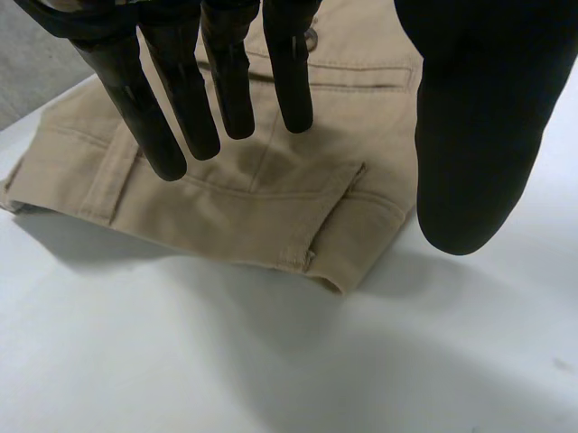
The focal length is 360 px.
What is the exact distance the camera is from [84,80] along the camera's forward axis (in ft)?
2.17

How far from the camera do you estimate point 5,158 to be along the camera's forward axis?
1.756ft

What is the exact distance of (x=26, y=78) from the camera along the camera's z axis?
605mm

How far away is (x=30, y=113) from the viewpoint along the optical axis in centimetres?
62.0

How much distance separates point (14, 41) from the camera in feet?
1.91

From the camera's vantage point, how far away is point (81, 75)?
2.168ft
